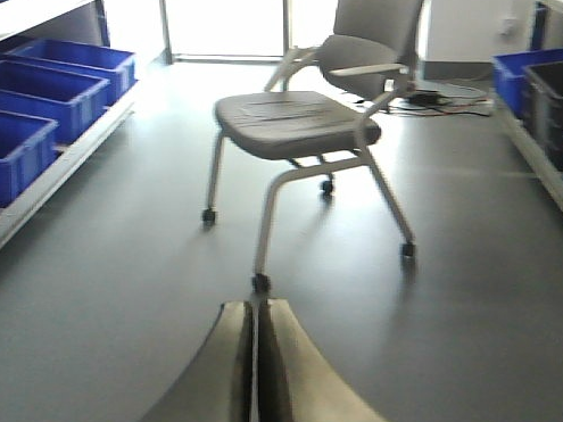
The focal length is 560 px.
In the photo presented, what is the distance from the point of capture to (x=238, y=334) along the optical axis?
99mm

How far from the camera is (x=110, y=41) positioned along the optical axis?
9.476 feet

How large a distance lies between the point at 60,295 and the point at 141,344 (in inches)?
13.83

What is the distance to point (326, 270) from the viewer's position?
174.8cm

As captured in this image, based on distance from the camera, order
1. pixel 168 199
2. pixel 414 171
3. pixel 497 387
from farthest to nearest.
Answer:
pixel 414 171 → pixel 168 199 → pixel 497 387

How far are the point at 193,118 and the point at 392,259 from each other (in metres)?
1.528

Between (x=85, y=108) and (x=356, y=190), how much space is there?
3.614 feet

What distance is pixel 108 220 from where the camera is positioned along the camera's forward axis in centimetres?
201.8

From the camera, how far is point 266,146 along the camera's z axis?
5.030 feet

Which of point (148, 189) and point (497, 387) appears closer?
point (497, 387)

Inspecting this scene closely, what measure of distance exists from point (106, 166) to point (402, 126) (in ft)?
4.622

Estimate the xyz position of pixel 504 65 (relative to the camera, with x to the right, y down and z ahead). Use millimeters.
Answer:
(921, -605, 2391)

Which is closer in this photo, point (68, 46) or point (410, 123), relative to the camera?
point (68, 46)

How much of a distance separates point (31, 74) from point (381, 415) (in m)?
1.892

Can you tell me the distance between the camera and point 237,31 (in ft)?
12.475

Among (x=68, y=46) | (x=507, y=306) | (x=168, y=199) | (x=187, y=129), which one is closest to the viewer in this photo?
(x=507, y=306)

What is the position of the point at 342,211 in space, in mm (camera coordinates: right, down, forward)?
(223, 0, 2063)

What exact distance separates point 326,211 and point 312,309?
560mm

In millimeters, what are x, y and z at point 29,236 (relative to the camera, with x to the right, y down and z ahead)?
(-880, 88, 1929)

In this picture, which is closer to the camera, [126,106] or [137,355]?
[137,355]

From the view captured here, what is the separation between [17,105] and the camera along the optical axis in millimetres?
2014

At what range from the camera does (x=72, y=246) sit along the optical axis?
1.871 metres

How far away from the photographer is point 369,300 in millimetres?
1616
